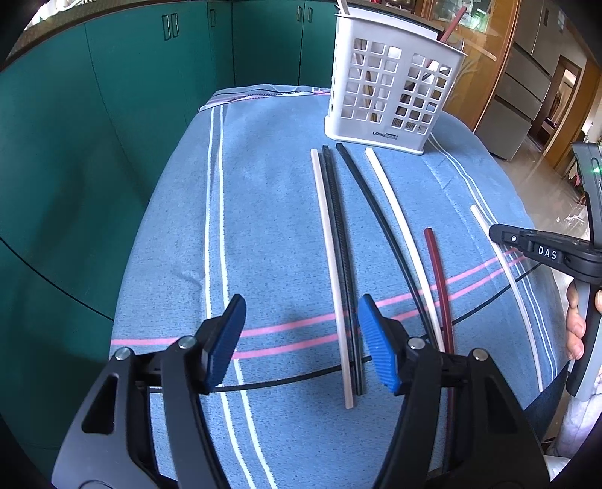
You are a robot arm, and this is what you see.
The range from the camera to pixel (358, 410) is 11.5cm.
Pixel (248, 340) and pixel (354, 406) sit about 8.2cm from each other.
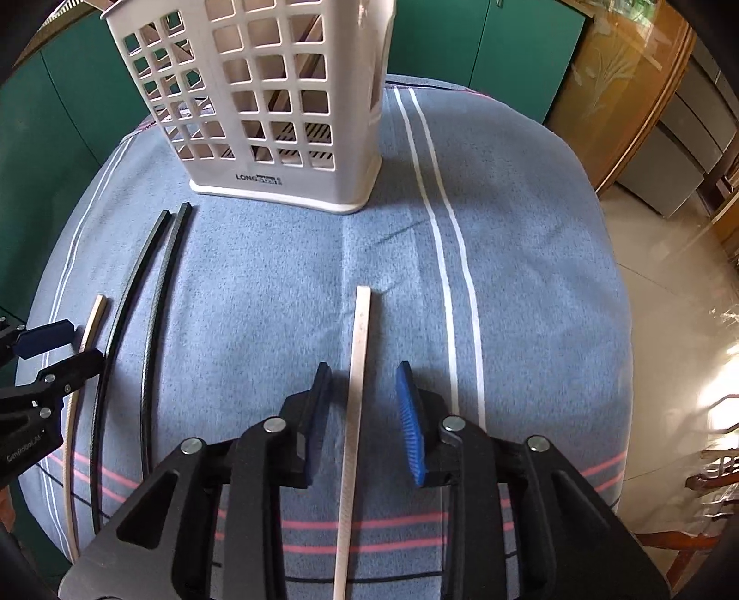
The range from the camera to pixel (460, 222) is 16.2cm.
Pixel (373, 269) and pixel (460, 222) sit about 6.2cm from each other.
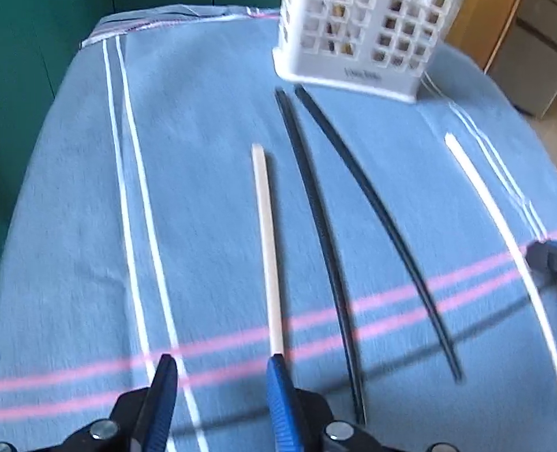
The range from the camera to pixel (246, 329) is 16.2cm.
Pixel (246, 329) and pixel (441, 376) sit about 11.0cm from each other.
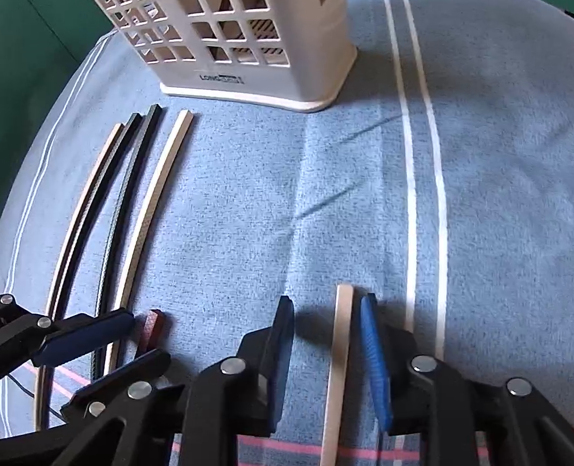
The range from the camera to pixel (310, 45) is 12.7cm.
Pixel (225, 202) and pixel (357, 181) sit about 6.8cm from each other.
